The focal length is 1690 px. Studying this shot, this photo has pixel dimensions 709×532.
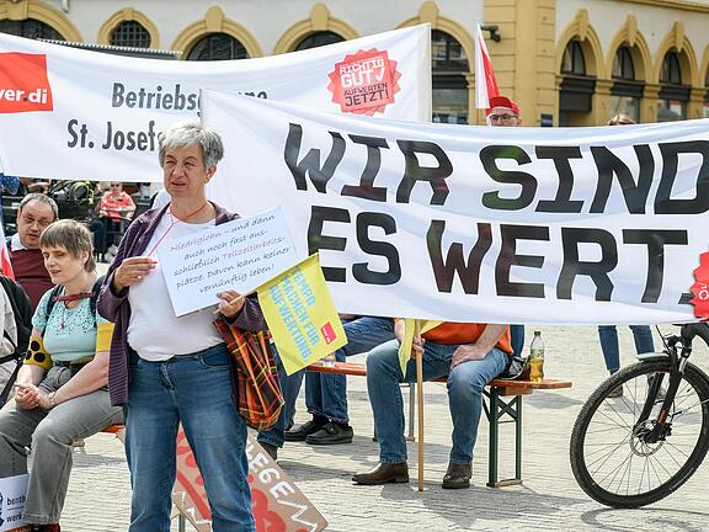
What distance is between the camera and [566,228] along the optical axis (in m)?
7.73

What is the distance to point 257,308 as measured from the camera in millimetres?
5910

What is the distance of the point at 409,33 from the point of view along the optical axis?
10391 mm

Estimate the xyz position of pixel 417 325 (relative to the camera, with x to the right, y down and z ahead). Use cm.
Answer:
(32, 30, 847)

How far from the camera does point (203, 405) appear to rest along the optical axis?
592 cm

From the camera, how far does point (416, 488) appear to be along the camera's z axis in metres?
8.55

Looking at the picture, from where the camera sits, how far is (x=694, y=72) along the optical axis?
43.9 m

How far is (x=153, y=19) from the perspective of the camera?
40.3m

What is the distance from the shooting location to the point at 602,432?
314 inches

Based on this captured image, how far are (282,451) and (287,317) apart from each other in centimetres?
381

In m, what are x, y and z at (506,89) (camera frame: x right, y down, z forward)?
(3.31, -3.85, 36.84)

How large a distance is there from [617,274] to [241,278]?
93.5 inches

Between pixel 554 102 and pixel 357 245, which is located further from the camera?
pixel 554 102

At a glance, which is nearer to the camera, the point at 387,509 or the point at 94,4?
the point at 387,509

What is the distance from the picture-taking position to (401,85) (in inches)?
412

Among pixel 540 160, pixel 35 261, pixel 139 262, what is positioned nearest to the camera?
pixel 139 262

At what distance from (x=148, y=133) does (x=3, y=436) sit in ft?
13.9

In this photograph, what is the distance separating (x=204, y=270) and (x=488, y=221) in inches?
90.4

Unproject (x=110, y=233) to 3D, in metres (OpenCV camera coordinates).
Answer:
(-3.91, -0.52, 27.03)

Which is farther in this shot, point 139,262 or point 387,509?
point 387,509

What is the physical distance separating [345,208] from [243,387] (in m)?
2.11

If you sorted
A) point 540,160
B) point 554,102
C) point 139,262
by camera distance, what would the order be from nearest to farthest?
1. point 139,262
2. point 540,160
3. point 554,102

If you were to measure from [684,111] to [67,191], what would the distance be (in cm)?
2219
